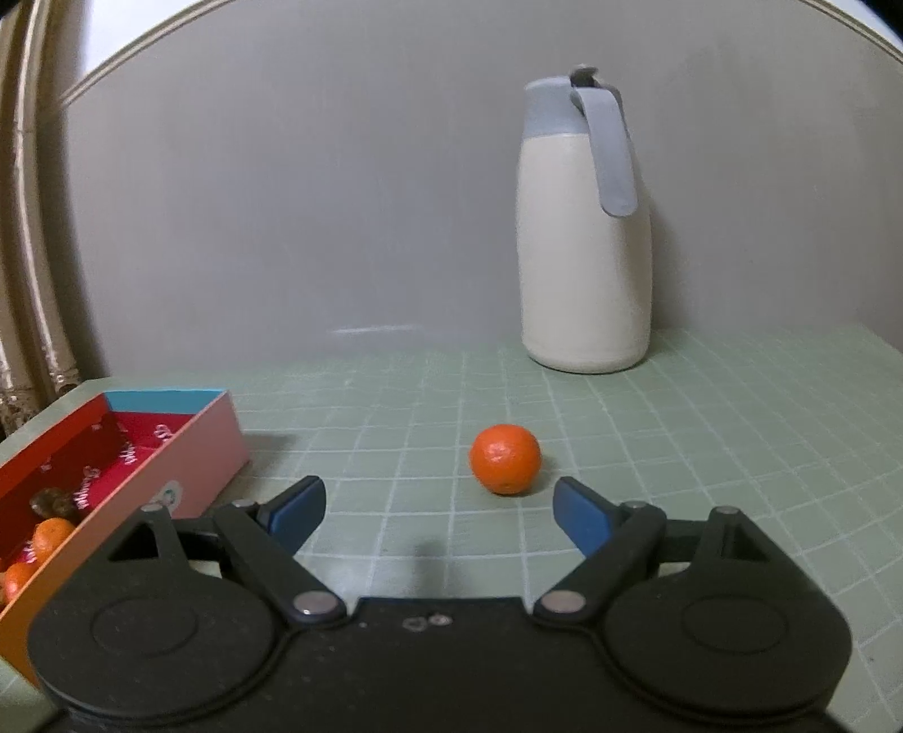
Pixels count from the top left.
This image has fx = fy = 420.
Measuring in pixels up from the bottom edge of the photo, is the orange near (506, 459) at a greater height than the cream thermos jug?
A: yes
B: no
B

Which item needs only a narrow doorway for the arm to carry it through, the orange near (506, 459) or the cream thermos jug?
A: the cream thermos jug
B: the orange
B

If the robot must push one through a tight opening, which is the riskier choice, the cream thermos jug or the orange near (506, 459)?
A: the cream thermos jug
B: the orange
A

